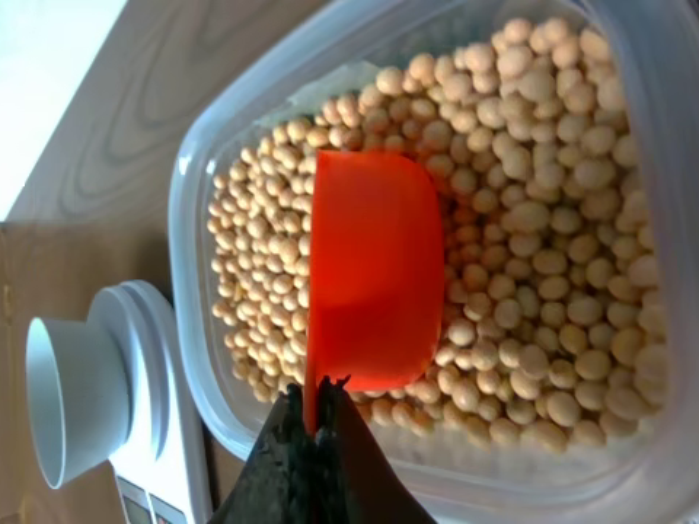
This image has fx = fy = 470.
<question>What is the distance between the orange scoop at (x=374, y=262) and the pale bowl at (x=72, y=401), measured point to point? (in cm) Digits only.</question>
<answer>26.1</answer>
<question>The pale bowl at (x=72, y=401) farther than the orange scoop at (x=374, y=262) by? (in cm) Digits only.</question>
<answer>17.1</answer>
<question>depth of the spot at pixel (x=8, y=96)
(in cm) Digits only.</question>
<answer>49.2</answer>
<question>the spot at pixel (x=315, y=35) further than 20 cm from cam</question>
<answer>No.</answer>
<question>Could you tell me how far apart the spot at pixel (x=498, y=262) and the spot at pixel (x=208, y=291) really are? (in cm) Digits only.</question>
<answer>10.6</answer>
<question>Give me the range from the camera to the spot at pixel (x=208, y=291). (in cm) Digits only.</question>
<answer>17.4</answer>
<question>Which is nearer in depth, the spot at pixel (x=203, y=58) or the spot at pixel (x=498, y=262)?</question>
<answer>spot at pixel (x=498, y=262)</answer>
